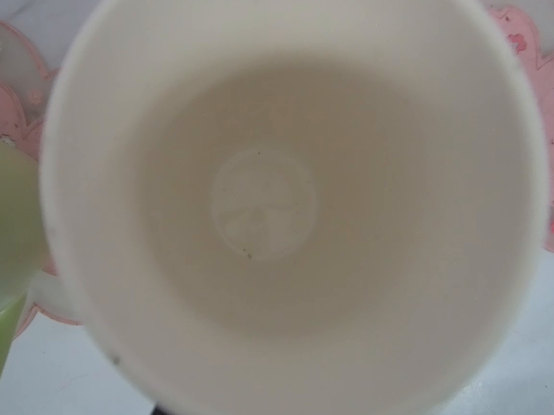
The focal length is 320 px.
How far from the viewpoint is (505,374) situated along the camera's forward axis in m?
0.188

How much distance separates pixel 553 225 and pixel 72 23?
10.27 inches

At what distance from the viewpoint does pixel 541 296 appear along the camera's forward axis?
0.185 meters

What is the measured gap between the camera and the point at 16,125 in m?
0.145

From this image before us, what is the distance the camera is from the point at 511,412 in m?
0.191

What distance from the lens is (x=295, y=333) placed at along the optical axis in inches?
3.49

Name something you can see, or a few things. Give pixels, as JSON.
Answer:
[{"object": "cream cup", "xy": [291, 178]}]

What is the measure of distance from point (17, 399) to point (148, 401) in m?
0.066

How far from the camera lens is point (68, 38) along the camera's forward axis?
14.4cm

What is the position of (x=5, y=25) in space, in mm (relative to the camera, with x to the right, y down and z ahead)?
(-135, -84, 140)

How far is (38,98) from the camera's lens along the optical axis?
0.145m

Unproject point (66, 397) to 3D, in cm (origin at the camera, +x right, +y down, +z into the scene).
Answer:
(-10.7, 9.0, 16.5)

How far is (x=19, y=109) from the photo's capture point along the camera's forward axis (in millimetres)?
145
